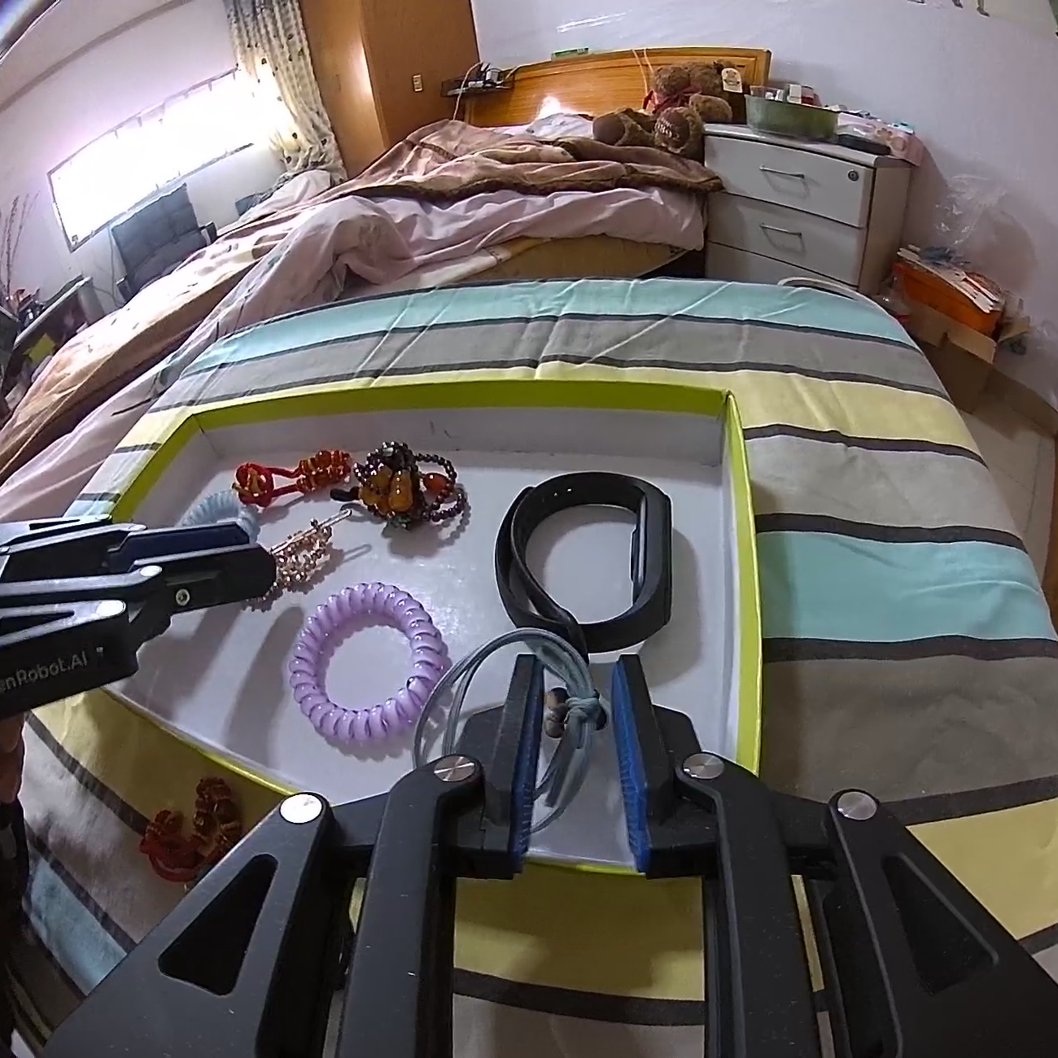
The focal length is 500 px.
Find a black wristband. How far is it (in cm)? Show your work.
Position in the image: (529, 604)
Edge pixels: (495, 562), (670, 564)
Size in pixels = √((670 - 495)² + (564 - 562)²) = 175 px
Real size ≈ 5.1 cm
Distance = focal length · real size / size in pixels = 500 · 5.1 / 175 = 14.6 cm
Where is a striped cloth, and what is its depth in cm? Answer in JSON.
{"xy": [913, 677], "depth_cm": 12.3}
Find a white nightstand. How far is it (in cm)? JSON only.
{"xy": [801, 207], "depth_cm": 78.8}
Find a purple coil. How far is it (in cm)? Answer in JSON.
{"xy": [366, 604], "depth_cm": 15.3}
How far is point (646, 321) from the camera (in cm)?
26.6
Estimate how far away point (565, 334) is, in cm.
26.4
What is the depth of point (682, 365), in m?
0.24
